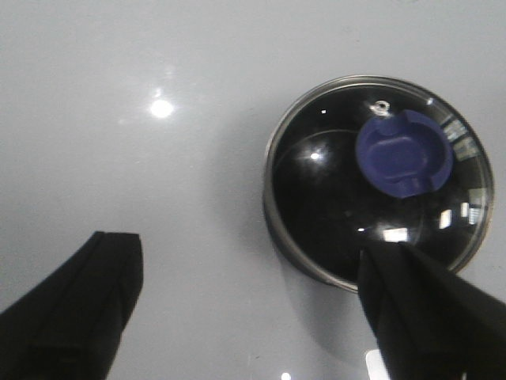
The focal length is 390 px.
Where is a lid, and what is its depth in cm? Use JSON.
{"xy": [375, 160], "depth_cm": 24.7}
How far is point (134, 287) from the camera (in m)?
0.10
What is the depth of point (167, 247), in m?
0.36
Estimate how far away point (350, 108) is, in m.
0.31
